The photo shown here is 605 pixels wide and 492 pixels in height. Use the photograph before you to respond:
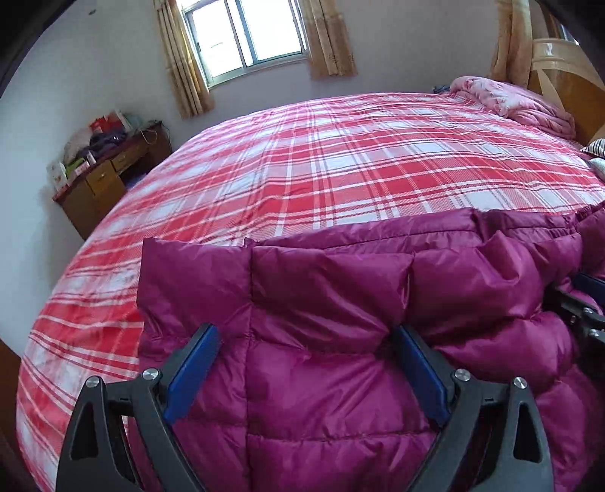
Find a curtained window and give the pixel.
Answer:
(249, 34)

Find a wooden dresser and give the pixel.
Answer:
(110, 181)

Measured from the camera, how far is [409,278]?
11.2 centimetres

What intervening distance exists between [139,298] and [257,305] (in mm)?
90

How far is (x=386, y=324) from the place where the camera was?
0.370 ft

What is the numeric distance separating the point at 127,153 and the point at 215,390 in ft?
6.675

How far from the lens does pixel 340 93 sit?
147.9 centimetres

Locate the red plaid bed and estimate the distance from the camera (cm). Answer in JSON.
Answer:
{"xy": [340, 159], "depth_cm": 31.9}

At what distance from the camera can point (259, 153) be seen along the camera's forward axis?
1.370ft

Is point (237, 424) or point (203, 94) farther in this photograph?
point (203, 94)

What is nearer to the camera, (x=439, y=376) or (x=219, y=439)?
(x=439, y=376)

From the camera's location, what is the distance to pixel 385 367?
0.353 feet

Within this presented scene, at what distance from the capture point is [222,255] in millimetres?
128

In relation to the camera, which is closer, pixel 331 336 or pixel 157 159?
pixel 331 336

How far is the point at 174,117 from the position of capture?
1.577 m

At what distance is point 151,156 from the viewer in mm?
1579

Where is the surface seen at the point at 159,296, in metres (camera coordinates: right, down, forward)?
(-0.097, 0.024, 0.132)

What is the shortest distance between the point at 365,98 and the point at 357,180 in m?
0.710

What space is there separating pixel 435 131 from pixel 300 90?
62.78 inches

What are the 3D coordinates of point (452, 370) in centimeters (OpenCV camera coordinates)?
(5.6, 4.2, 6.9)
